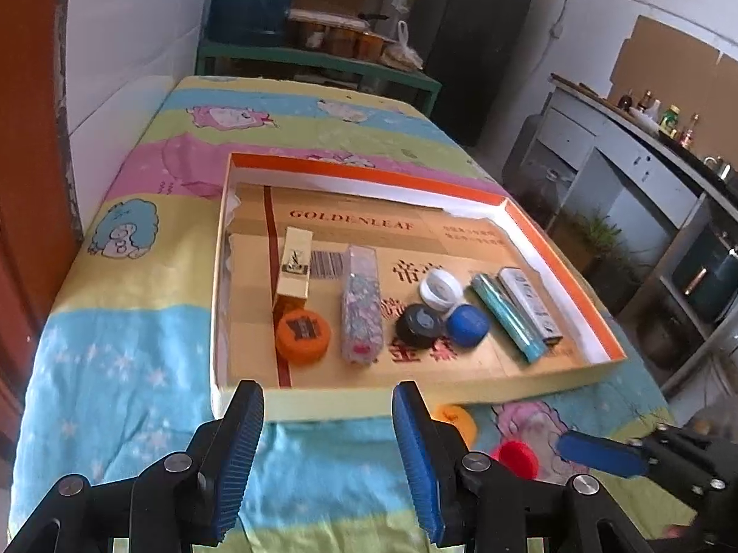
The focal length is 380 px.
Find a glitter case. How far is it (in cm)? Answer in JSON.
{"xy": [362, 305], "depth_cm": 21.3}
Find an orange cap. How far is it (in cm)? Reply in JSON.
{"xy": [304, 335], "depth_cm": 19.9}
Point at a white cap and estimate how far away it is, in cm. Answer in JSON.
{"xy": [441, 287], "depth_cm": 26.1}
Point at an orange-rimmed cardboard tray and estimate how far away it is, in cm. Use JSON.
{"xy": [368, 402], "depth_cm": 16.9}
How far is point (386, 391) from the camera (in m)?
0.16
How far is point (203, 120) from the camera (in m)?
0.43
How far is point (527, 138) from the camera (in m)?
1.59
